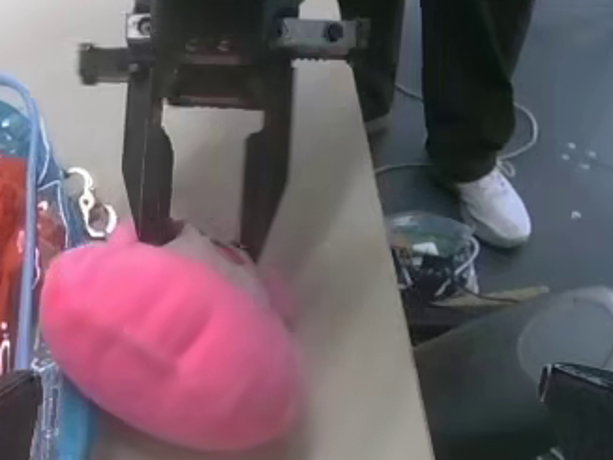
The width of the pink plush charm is 66 millimetres.
